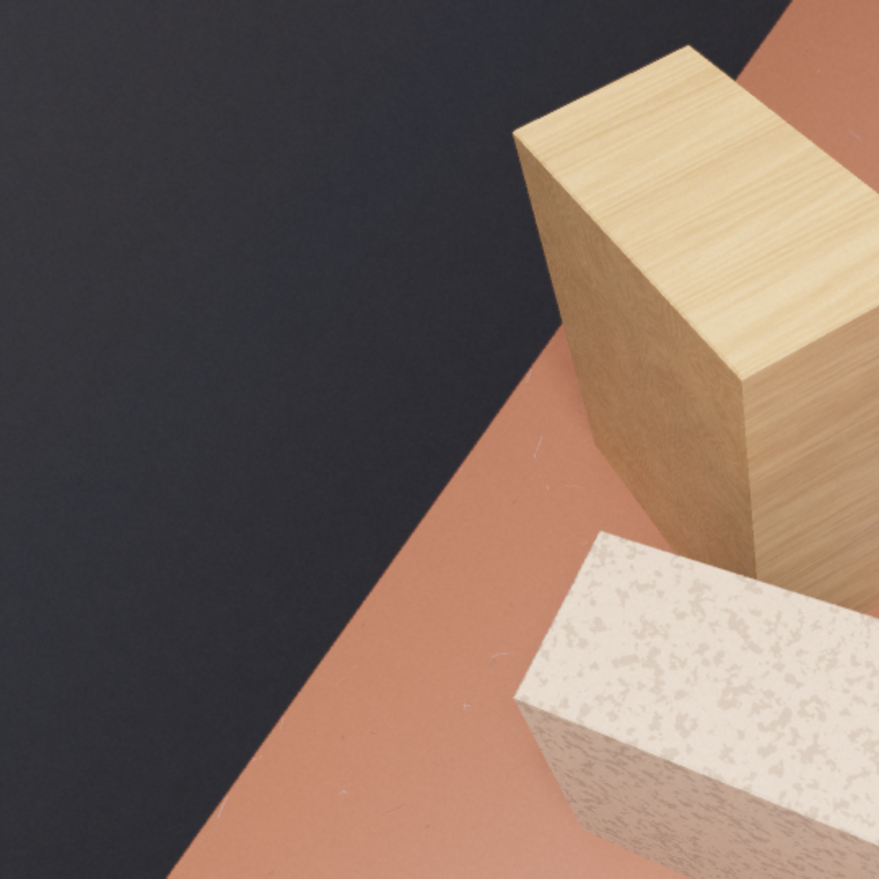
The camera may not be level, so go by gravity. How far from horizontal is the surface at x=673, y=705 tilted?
0 deg
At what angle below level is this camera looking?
49 deg
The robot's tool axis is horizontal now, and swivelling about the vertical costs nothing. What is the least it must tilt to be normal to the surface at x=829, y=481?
0 deg
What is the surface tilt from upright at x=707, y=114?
90 deg
